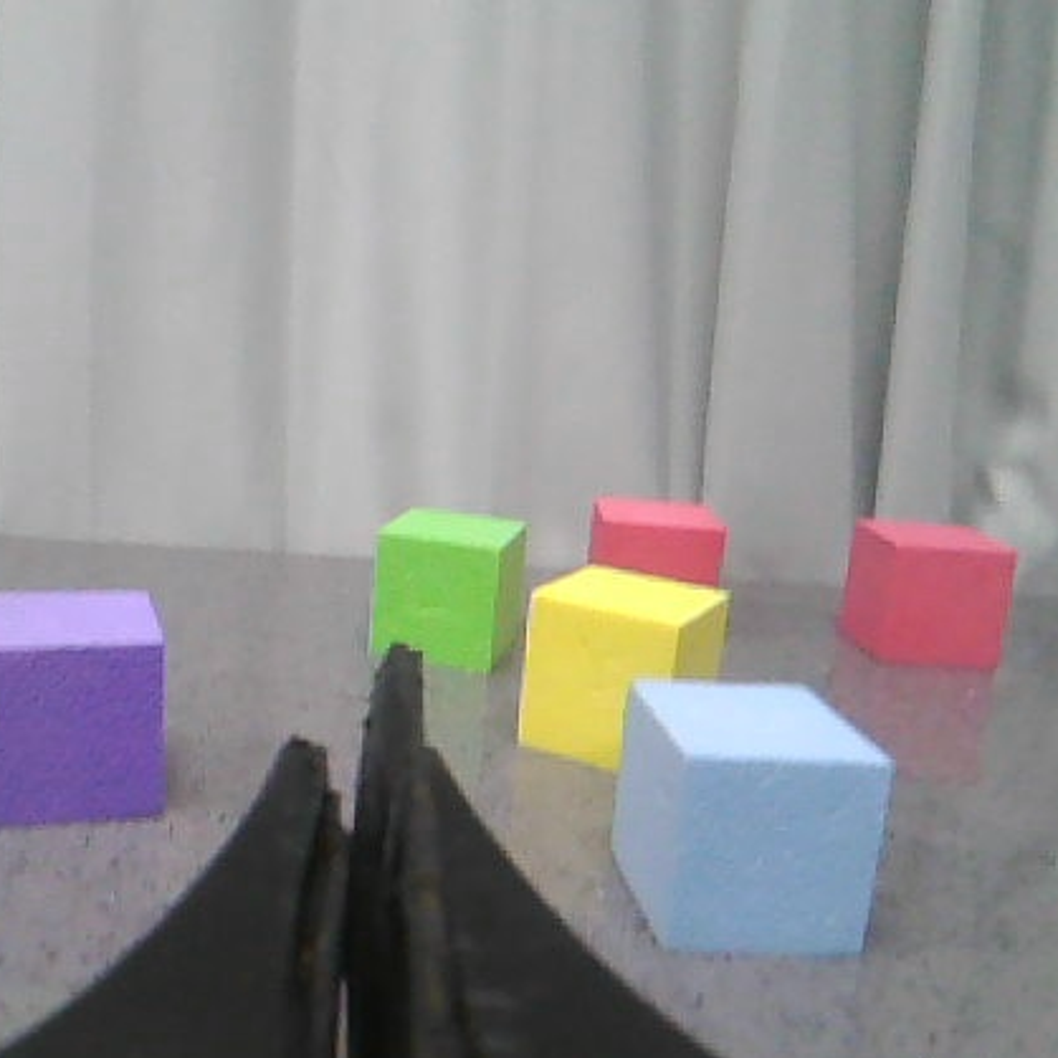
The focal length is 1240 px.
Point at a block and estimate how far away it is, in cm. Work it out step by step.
Location: (750, 828)
Opposite edges: (616, 813), (884, 823)
Size in pixels = sqrt((884 - 616)^2 + (823 - 813)^2) = 268 px
Actual size ≈ 8.0 cm
Depth = focal length * actual size / size in pixels = 1240 * 8.0 / 268 = 37.0 cm
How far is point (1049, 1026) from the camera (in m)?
0.33
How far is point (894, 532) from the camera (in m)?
0.64
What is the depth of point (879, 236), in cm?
74.1
